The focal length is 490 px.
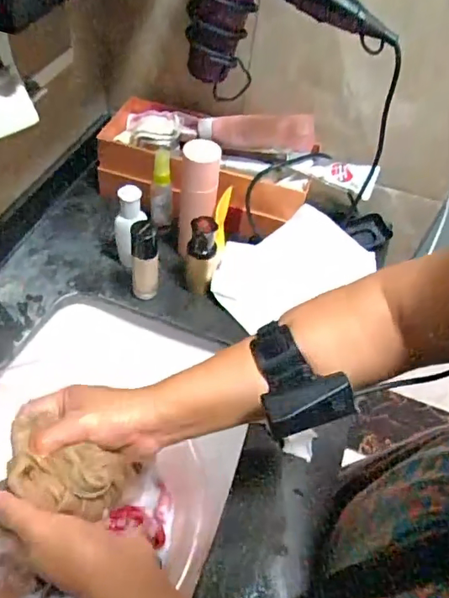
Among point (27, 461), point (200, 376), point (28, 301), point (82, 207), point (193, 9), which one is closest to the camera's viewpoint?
point (27, 461)

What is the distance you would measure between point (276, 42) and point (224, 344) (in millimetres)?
386

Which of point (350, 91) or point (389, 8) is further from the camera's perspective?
point (350, 91)

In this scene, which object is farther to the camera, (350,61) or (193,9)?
(350,61)

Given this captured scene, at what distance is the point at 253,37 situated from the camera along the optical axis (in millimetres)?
611

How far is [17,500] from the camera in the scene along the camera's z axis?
35.8 cm

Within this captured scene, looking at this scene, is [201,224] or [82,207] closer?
[201,224]

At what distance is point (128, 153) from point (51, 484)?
473 millimetres

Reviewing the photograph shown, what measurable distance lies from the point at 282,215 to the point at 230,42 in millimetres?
236

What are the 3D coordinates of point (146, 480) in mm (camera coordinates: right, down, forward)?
(-93, 213, 575)

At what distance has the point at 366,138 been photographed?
2.377 feet

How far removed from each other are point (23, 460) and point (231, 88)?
21.22 inches

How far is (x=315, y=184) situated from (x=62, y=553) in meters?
0.533

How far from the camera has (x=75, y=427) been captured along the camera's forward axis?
15.74 inches

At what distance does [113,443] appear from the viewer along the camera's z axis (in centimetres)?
40.3

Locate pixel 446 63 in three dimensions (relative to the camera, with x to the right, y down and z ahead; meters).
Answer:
(0.277, -0.296, 0.637)

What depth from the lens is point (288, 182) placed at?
2.330ft

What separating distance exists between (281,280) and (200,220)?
0.175 metres

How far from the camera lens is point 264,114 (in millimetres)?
720

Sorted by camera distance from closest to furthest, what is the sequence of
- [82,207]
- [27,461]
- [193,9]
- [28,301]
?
[27,461], [193,9], [28,301], [82,207]

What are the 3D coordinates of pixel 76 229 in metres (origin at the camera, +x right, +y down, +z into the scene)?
(-0.215, -0.099, 0.698)

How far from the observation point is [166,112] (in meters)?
0.729

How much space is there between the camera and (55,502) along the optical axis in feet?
1.211
